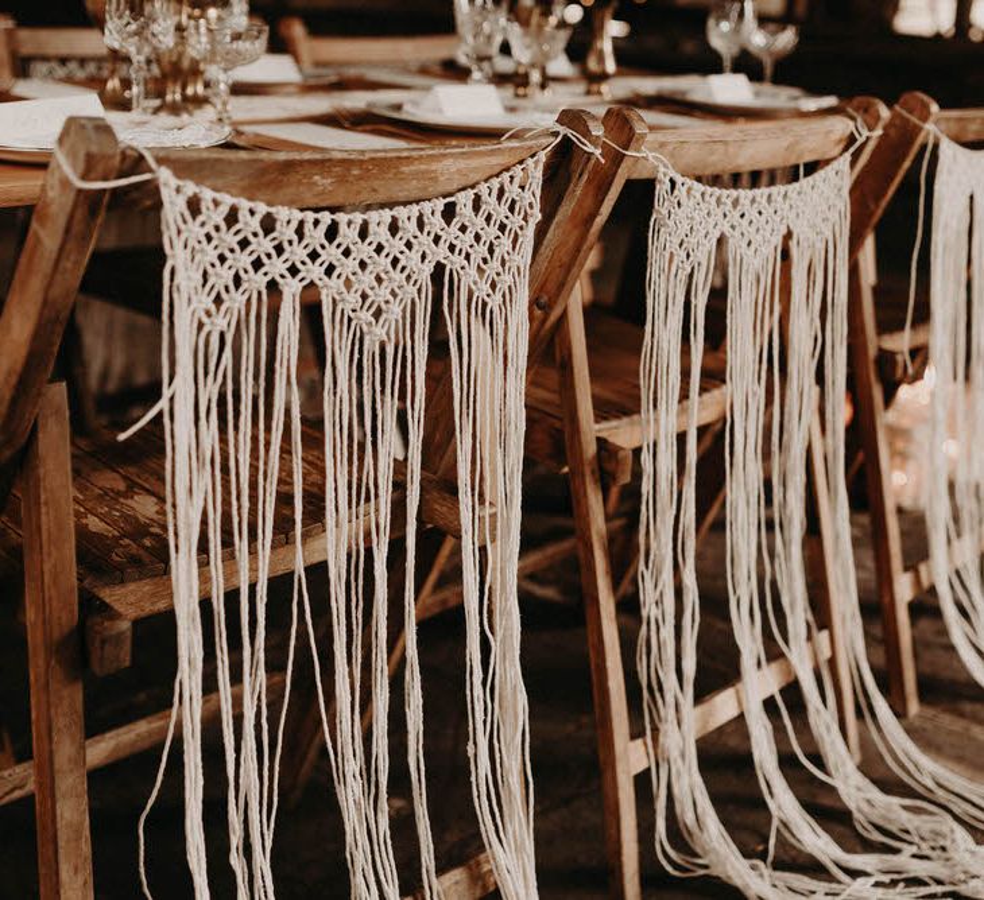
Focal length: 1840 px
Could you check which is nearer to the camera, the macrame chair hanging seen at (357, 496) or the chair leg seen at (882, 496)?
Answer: the macrame chair hanging
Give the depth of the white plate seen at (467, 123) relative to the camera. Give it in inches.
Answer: 93.0 in
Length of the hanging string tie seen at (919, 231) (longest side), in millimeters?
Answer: 324 mm
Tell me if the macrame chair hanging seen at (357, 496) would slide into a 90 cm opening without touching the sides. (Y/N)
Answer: Y
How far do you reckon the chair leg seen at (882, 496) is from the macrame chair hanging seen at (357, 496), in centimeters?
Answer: 92.1 cm
